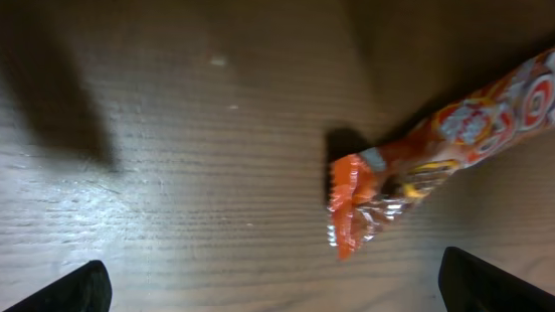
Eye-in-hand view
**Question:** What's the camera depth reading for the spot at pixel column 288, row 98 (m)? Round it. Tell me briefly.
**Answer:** Around 0.13 m.

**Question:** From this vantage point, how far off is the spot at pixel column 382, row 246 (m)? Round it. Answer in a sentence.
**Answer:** The spot at pixel column 382, row 246 sits about 0.21 m away.

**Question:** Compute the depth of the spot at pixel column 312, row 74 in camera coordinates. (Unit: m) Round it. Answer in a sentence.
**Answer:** Its depth is about 0.13 m.

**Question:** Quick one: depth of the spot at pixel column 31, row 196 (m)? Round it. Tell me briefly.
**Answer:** 0.11 m, roughly.

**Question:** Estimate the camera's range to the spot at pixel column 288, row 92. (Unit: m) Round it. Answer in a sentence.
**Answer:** That's 0.13 m.

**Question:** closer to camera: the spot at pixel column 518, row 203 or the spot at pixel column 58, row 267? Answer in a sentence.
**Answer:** The spot at pixel column 58, row 267 is the nearer one.

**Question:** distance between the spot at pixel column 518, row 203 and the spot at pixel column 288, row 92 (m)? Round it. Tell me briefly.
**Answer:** Close to 0.22 m.

